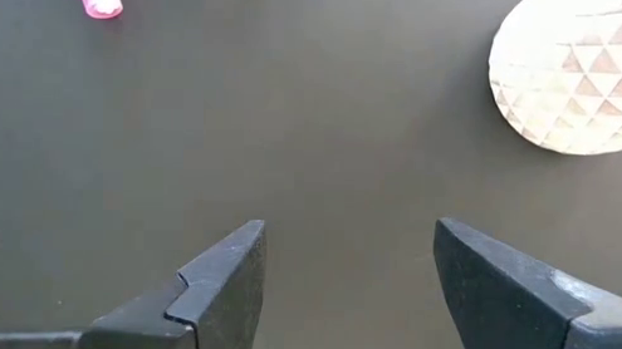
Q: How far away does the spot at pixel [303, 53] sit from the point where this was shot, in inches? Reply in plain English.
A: Measured from the camera, the spot at pixel [303, 53] is 11.6 in away.
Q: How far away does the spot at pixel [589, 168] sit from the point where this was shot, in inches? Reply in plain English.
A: Measured from the camera, the spot at pixel [589, 168] is 12.0 in away.
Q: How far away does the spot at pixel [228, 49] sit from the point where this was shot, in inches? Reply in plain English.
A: Measured from the camera, the spot at pixel [228, 49] is 11.5 in away.
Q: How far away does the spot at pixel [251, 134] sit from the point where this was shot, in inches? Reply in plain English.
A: Measured from the camera, the spot at pixel [251, 134] is 11.2 in away.
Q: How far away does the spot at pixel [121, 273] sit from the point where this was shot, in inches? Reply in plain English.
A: Measured from the camera, the spot at pixel [121, 273] is 10.5 in away.
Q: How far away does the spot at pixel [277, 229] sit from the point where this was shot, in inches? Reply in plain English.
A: Measured from the camera, the spot at pixel [277, 229] is 11.0 in away.
